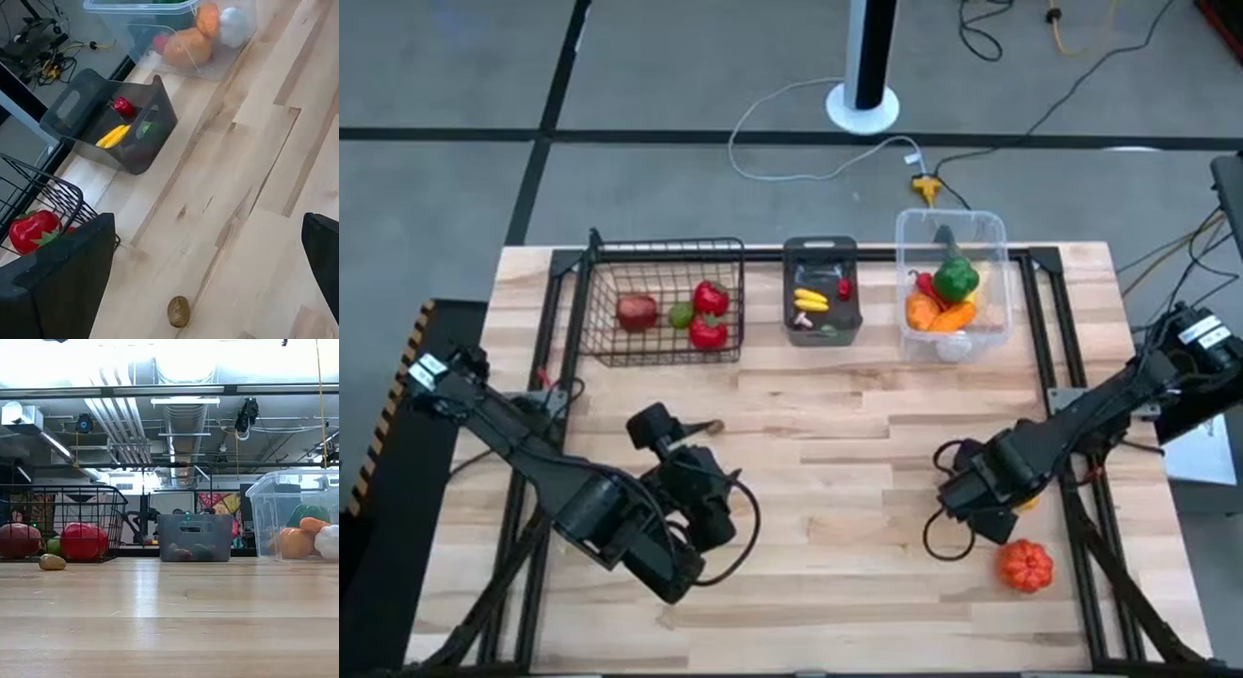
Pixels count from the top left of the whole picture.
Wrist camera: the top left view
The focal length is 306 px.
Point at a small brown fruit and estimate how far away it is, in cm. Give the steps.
Position in the image: (179, 311)
Endpoints: (167, 312), (190, 312)
Apparent span = 190 - 167 = 23 px
True span: about 2.5 cm
Distance from the camera = focal length * true span / apparent span = 306 * 2.5 / 23 = 33.3 cm
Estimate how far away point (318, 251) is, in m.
0.095
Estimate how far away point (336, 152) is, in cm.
36.1
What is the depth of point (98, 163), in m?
0.514
